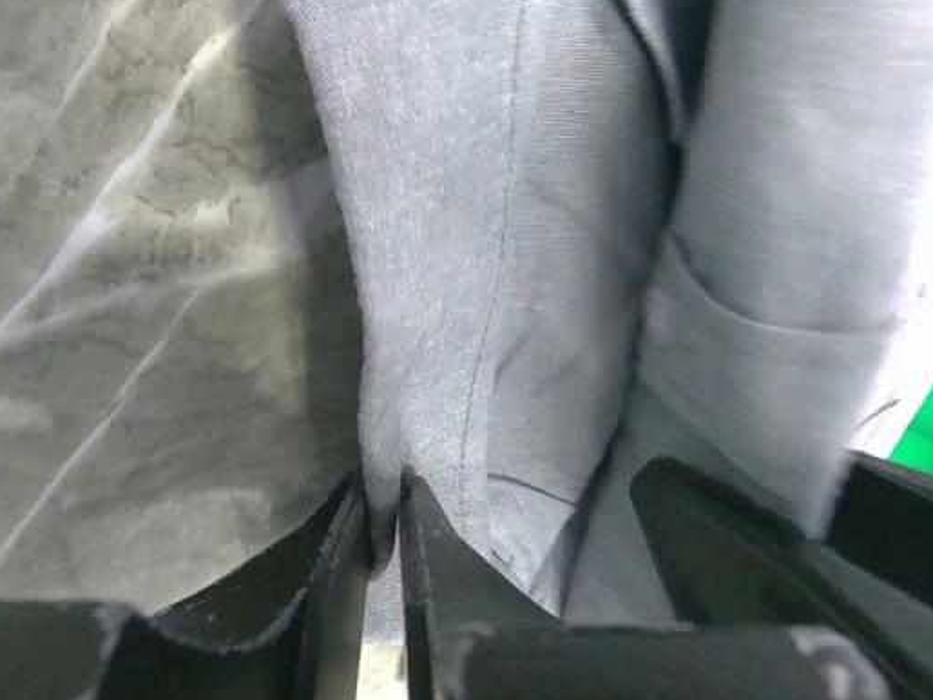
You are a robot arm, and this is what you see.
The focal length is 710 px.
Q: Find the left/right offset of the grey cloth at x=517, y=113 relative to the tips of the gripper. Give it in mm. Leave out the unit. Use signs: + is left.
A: -24
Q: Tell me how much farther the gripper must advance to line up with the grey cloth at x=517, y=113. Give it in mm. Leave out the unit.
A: 37
